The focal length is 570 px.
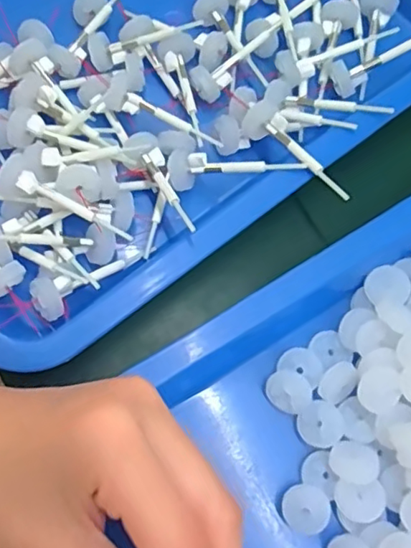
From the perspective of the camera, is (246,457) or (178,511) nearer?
(178,511)

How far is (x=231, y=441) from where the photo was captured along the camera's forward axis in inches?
10.81

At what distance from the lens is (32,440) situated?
0.178 metres

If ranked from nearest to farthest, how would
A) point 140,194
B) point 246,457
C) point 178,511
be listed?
point 178,511, point 246,457, point 140,194

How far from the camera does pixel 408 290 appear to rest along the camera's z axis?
11.28 inches

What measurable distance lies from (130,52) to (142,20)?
2.2 cm

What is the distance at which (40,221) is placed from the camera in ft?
0.902

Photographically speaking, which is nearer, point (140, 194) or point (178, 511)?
point (178, 511)

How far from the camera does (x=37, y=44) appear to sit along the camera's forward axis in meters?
0.293

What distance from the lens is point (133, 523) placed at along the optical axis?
0.168 metres

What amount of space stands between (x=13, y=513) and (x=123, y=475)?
4.1 cm

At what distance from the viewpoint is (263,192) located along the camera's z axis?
28.3 cm

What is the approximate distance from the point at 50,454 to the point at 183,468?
0.042 meters

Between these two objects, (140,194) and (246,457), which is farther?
(140,194)

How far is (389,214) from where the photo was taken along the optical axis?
28.4 centimetres

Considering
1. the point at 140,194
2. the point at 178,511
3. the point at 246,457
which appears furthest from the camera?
the point at 140,194

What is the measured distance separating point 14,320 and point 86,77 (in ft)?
0.478

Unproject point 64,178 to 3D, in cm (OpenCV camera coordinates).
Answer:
(-7.0, -4.7, 26.9)

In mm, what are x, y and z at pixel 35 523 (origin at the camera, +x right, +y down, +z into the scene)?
(-54, 79, 177)

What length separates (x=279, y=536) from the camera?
0.870 feet

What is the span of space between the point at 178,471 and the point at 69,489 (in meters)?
0.034

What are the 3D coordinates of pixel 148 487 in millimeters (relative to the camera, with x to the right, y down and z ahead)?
(-18, 63, 169)

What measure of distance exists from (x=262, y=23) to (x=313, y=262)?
14.5 centimetres
